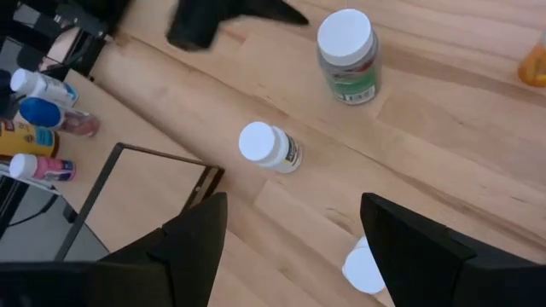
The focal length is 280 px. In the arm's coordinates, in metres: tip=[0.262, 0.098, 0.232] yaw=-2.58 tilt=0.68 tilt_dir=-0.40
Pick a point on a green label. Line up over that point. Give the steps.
Green label: at (353, 85)
Where the gripper would land: (367, 207)
Error right in the image ≈ 0.000 m
Error up in the image ≈ 0.128 m
Image right, in the arm's axes = (cos(yaw), sin(yaw)) = (cos(-2.58), sin(-2.58)) = (-0.846, -0.533)
Image up, in the arm's axes = (-sin(yaw), cos(yaw)) = (0.533, -0.846)
Move = error right × image right + error up × image up = 0.000 × (-0.846, -0.533) + 0.128 × (0.533, -0.846) = (0.068, -0.108) m
Goal = tip + move = (0.262, 0.098) + (0.068, -0.108) = (0.330, -0.010) m
Length of the move = √(0.068² + (-0.108)²) = 0.128 m
Lined up before the move (within 0.02 m)? 0.128 ≥ 0.02, so no
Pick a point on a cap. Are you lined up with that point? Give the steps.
Cap: at (345, 34)
Where the gripper would land: (367, 207)
Error right in the image ≈ 0.002 m
Error up in the image ≈ 0.158 m
Image right, in the arm's axes = (cos(yaw), sin(yaw)) = (cos(-2.58), sin(-2.58)) = (-0.846, -0.533)
Image up, in the arm's axes = (-sin(yaw), cos(yaw)) = (0.533, -0.846)
Move = error right × image right + error up × image up = 0.002 × (-0.846, -0.533) + 0.158 × (0.533, -0.846) = (0.083, -0.135) m
Goal = tip + move = (0.262, 0.098) + (0.083, -0.135) = (0.345, -0.037) m
Length of the move = √(0.083² + (-0.135)²) = 0.158 m
Lined up (within 0.02 m)? 0.158 ≥ 0.02, so no
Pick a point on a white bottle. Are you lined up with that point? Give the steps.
White bottle: at (268, 147)
Where the gripper would land: (367, 207)
Error right in the image ≈ -0.086 m
Error up in the image ≈ 0.061 m
Image right, in the arm's axes = (cos(yaw), sin(yaw)) = (cos(-2.58), sin(-2.58)) = (-0.846, -0.533)
Image up, in the arm's axes = (-sin(yaw), cos(yaw)) = (0.533, -0.846)
Move = error right × image right + error up × image up = -0.086 × (-0.846, -0.533) + 0.061 × (0.533, -0.846) = (0.105, -0.006) m
Goal = tip + move = (0.262, 0.098) + (0.105, -0.006) = (0.367, 0.092) m
Length of the move = √(0.105² + (-0.006)²) = 0.105 m
Lined up (within 0.02 m)? 0.105 ≥ 0.02, so no
